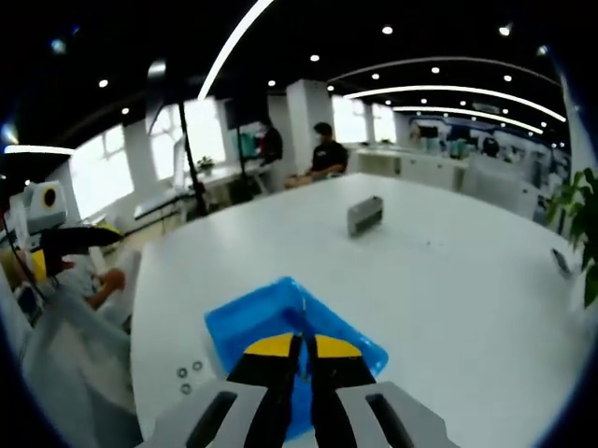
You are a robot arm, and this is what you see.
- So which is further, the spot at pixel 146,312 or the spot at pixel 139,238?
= spot at pixel 139,238
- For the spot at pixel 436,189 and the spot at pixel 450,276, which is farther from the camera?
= spot at pixel 436,189
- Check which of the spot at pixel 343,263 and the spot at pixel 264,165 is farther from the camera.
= spot at pixel 264,165
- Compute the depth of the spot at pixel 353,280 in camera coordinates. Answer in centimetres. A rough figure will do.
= 31
